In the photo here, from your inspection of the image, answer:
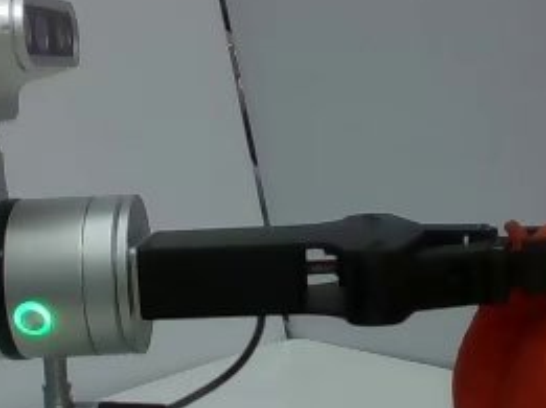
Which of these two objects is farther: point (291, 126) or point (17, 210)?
point (291, 126)

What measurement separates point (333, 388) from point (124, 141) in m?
0.238

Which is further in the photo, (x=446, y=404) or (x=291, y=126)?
(x=291, y=126)

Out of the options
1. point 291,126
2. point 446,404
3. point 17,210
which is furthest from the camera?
point 291,126

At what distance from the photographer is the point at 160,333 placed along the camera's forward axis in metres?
0.936

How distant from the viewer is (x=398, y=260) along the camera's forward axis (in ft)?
1.356

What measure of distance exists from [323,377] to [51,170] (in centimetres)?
24.0

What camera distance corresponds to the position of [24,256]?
0.429 meters

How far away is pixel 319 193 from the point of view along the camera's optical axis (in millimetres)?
904

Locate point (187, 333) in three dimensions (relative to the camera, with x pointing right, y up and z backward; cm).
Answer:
(-6.4, -9.8, -94.7)

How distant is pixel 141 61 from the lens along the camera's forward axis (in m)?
0.916

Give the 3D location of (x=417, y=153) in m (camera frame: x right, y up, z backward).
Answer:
(0.090, 0.031, -0.796)

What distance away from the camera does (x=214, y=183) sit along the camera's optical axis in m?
0.950

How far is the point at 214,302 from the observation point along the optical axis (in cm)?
42.7

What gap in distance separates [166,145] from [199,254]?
513 millimetres

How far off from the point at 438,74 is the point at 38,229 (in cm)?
38.2

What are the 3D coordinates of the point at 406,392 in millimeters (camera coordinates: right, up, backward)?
(83, -117, -786)

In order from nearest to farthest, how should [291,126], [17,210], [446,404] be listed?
1. [17,210]
2. [446,404]
3. [291,126]

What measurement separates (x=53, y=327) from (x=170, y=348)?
51.3 cm

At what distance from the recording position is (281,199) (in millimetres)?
950

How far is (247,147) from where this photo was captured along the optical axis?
96.1cm

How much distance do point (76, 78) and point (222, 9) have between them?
0.126 meters
